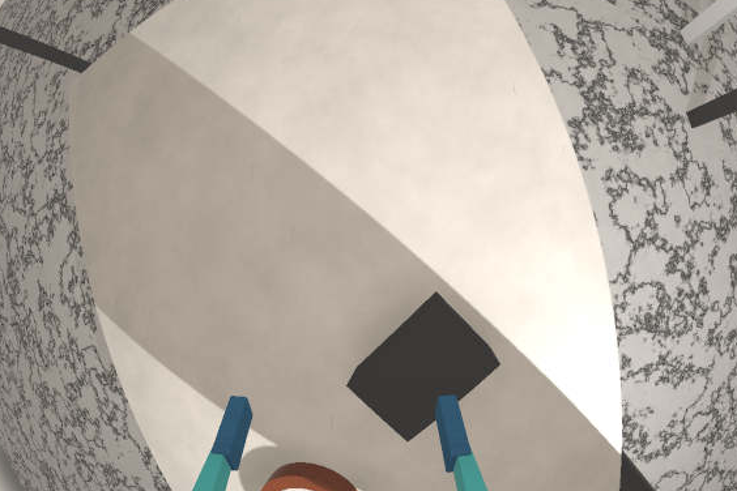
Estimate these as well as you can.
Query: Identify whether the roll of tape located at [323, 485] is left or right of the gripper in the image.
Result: Left!
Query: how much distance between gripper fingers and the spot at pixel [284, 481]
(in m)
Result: Approximately 0.233 m.
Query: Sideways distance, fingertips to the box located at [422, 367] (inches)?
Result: My estimate is 2.0 in to the right.
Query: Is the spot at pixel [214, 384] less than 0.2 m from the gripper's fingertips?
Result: no
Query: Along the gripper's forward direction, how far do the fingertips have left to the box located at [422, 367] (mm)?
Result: Roughly 94 mm ahead of the tips.
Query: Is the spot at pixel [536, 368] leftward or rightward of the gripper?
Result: Right.
